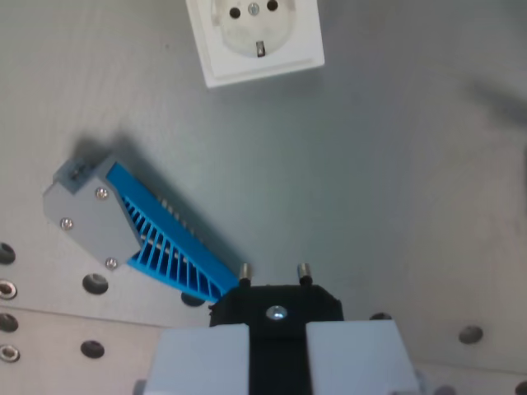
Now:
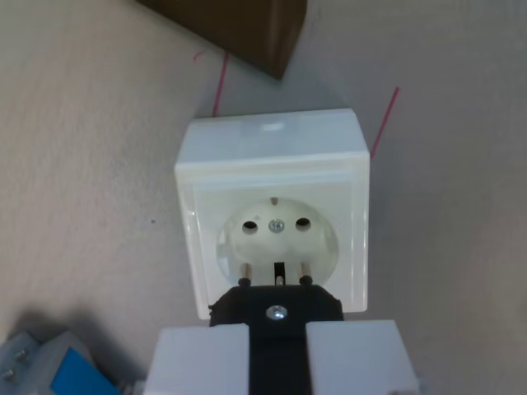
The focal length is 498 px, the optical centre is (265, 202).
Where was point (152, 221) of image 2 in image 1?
[166, 46]
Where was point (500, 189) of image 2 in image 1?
out of view
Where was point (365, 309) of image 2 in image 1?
[321, 64]
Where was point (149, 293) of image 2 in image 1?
[171, 112]
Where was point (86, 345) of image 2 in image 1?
[128, 165]
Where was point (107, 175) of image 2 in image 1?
[130, 10]
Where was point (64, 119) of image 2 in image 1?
out of view
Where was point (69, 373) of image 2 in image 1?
[118, 174]
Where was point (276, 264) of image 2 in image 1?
[257, 43]
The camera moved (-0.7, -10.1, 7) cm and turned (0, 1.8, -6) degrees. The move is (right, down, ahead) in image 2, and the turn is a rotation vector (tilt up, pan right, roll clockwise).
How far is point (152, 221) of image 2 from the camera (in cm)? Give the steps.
In image 1: (166, 46)
Lens distortion: small
Corrected for the turn = (166, 46) rotated by (0, -1.8, 6) degrees = (167, 35)
Shift in y = 35 − 221 = -186 px
Pixels from centre = 35 − 202 = -167 px
Depth = (focal length × move down − pixels from centre × move ahead) ÷ shift = (498 × (-10.1) − (-167) × 7) ÷ (-186) = (-5029.8 − (-1169)) ÷ (-186) = -3860.8 ÷ (-186) = 20.8 cm
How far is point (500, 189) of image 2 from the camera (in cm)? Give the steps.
In image 1: out of view, so can't triangulate
Depth ≈ 20.2 cm
